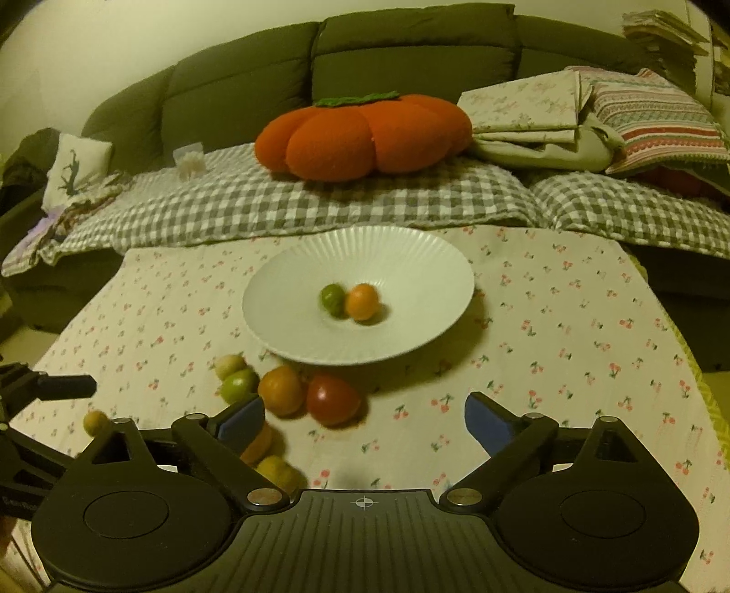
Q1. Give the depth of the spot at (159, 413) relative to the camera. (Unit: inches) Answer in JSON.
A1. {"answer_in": 9.9}

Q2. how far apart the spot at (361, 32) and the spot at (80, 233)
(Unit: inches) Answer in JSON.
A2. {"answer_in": 36.2}

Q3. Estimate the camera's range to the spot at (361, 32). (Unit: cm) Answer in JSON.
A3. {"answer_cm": 71.9}

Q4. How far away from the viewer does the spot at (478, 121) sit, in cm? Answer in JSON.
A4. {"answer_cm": 55.6}

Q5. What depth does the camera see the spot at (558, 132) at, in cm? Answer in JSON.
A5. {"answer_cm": 44.9}

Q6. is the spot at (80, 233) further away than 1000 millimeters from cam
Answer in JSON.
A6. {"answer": false}

